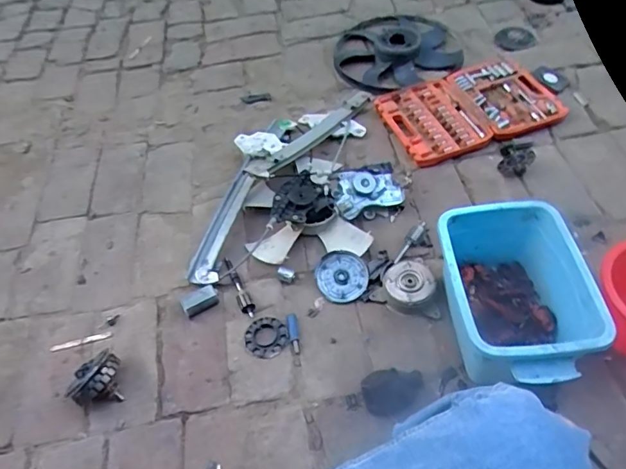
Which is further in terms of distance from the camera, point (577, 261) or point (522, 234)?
point (522, 234)

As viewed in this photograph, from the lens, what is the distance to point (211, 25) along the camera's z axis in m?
1.430

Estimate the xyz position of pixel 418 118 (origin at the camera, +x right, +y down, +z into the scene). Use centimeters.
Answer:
(24.1, -26.6, 112.6)

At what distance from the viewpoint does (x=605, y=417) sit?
2.437 feet

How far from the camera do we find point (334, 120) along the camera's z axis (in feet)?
3.794

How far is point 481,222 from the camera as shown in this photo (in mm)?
826

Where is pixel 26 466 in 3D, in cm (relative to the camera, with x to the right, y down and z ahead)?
(-45.8, 37.0, 78.5)

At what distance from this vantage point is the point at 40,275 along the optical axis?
3.293 feet

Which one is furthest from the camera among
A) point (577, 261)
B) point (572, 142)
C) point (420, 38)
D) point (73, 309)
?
point (420, 38)

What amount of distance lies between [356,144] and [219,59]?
512mm

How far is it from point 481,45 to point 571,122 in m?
0.333

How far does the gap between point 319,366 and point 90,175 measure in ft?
2.416

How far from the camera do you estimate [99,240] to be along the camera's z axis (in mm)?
1041

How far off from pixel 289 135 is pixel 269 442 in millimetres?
696

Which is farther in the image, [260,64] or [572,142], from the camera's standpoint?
[260,64]

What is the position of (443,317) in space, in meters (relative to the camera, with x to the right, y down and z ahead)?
(0.228, 0.145, 0.857)

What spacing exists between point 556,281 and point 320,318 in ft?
1.314

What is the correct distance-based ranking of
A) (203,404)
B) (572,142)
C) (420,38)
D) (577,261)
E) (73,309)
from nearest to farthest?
(577,261), (203,404), (73,309), (572,142), (420,38)

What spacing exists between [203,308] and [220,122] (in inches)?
21.31

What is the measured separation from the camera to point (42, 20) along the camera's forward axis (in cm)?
162.8

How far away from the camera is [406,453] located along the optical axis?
312 mm

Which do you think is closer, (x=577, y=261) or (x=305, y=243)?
(x=577, y=261)

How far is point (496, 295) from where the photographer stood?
0.844 metres
